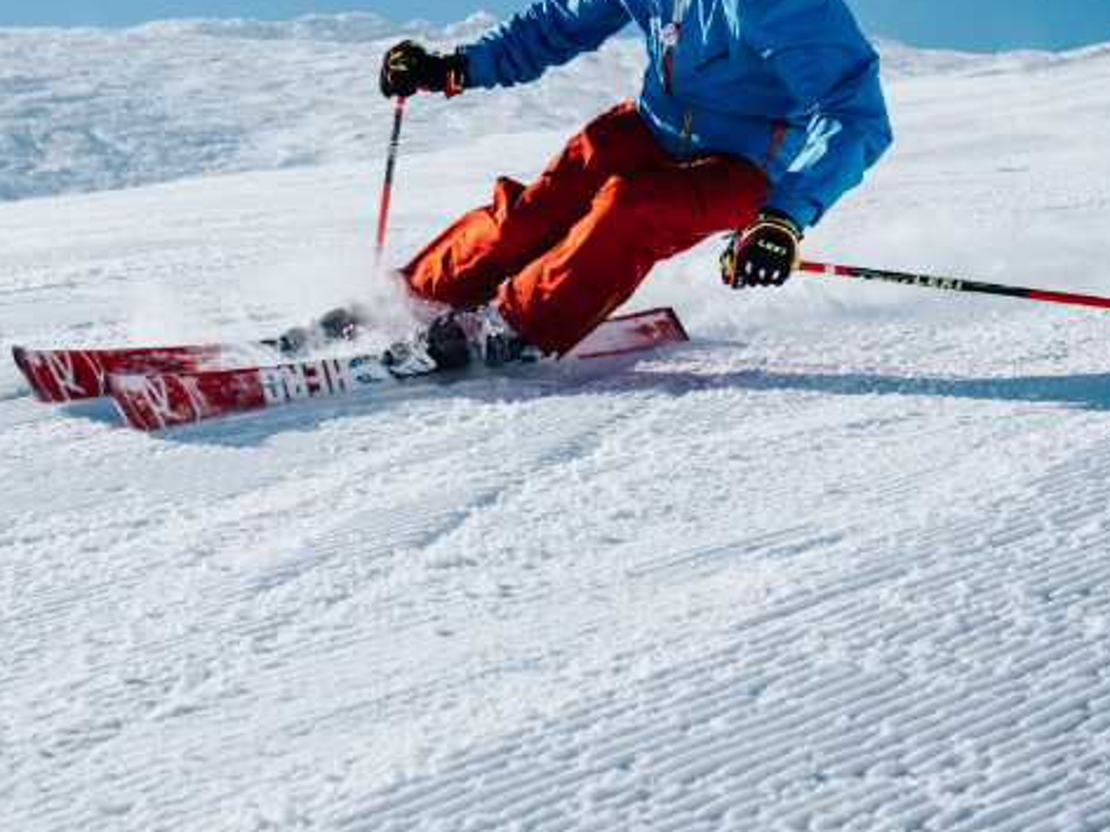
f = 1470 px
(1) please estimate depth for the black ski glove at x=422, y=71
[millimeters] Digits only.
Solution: 3097
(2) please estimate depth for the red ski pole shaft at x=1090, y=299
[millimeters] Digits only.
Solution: 2612
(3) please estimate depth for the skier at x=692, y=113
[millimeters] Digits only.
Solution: 2839
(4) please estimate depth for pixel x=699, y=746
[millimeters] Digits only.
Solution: 1476
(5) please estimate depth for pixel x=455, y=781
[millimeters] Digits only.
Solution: 1442
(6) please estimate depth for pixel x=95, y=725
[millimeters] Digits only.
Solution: 1527
